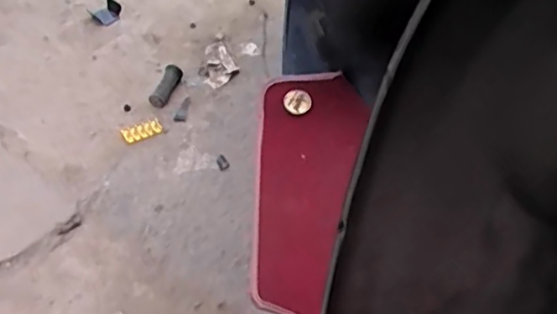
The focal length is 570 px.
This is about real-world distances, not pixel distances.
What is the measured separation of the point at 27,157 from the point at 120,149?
0.616 ft

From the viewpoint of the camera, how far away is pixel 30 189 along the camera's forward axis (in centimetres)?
113.6

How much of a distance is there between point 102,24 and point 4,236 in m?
0.697

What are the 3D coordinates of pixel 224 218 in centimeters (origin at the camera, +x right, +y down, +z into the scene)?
(-10.6, 12.1, 112.1)

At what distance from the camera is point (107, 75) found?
4.373ft

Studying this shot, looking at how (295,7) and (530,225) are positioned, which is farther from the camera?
(295,7)

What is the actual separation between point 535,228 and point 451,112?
67mm

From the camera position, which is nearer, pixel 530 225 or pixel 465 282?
pixel 530 225

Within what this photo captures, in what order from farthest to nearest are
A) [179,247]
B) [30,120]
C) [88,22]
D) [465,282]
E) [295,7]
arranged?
[88,22]
[30,120]
[179,247]
[295,7]
[465,282]

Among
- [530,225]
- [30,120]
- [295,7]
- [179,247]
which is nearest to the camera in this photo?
[530,225]

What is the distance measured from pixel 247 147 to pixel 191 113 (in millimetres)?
160

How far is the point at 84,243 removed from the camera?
1063mm

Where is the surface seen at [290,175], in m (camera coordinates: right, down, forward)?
(0.017, 0.025, 0.781)

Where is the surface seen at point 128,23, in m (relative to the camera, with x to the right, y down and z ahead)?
(-0.402, -0.359, 1.530)

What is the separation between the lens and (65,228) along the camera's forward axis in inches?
42.62

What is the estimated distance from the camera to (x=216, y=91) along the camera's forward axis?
1.371 meters

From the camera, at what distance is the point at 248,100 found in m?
1.325

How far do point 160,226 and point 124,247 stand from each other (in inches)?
3.14

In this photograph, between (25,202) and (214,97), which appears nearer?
(25,202)

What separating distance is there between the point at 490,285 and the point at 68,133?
1.126m

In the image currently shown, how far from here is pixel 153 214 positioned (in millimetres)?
1119

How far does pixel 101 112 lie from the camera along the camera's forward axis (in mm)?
1286

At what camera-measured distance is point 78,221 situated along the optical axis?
1097 mm
